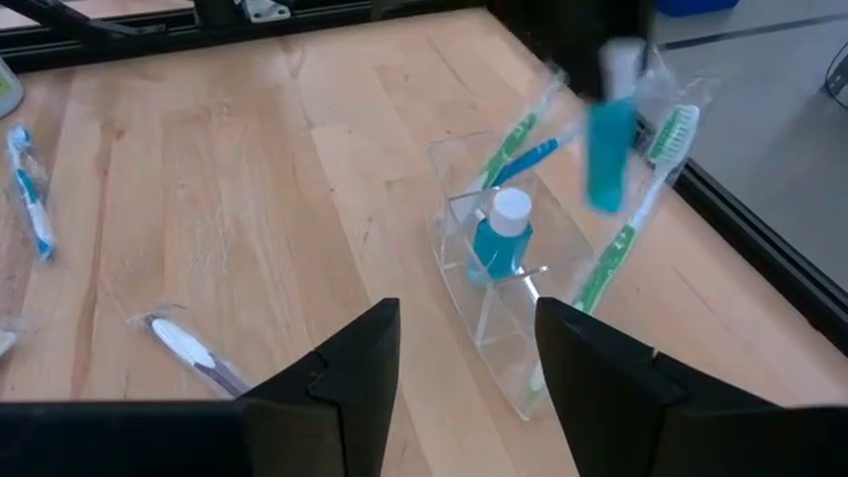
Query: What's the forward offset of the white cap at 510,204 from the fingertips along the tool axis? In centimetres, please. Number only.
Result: 16.1
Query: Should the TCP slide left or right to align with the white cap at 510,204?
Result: right
